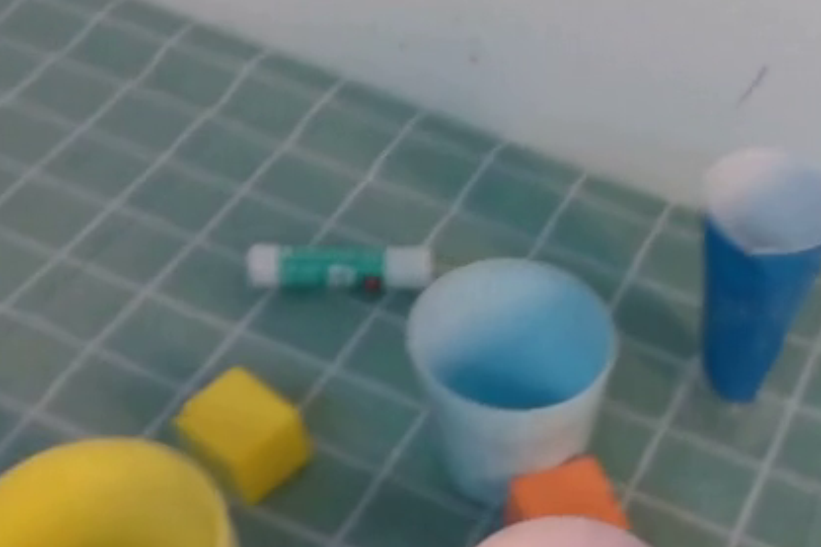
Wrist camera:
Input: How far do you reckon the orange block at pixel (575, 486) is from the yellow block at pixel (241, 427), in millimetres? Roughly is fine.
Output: 128 mm.
